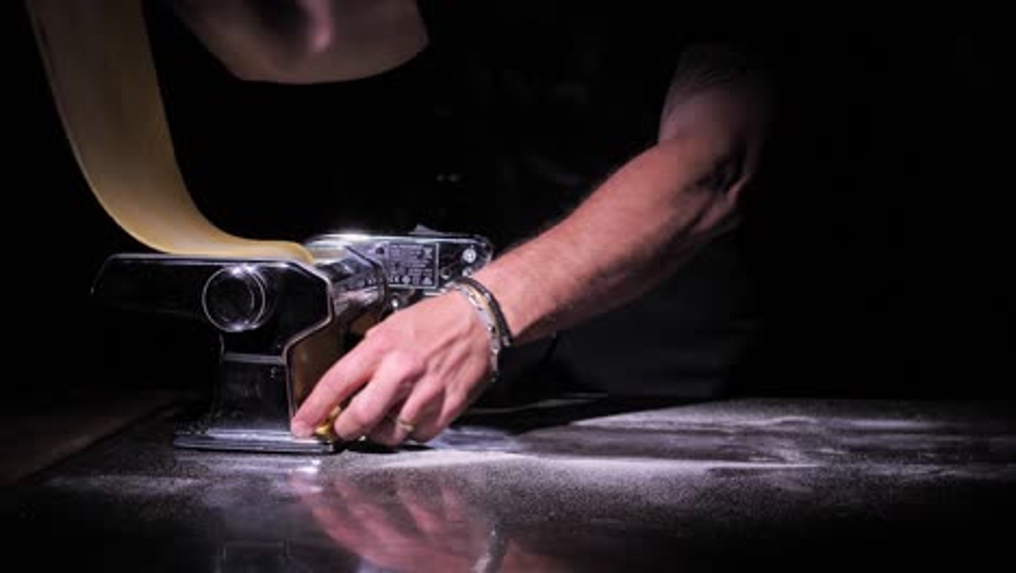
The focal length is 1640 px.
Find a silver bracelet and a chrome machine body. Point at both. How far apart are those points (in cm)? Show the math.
Silver bracelet: at (487, 324), depth ≈ 109.7 cm
Chrome machine body: at (287, 317), depth ≈ 106.8 cm
Offset across the image ≈ 13.0 cm
Depth offset = 109.7 − 106.8 = 2.9 cm
Distance = √(offset across the image² + depth offset²) = √(13.0² + 2.9²) = 13.3 cm
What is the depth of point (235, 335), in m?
1.082
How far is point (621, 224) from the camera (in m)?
1.156
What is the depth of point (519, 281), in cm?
111.5
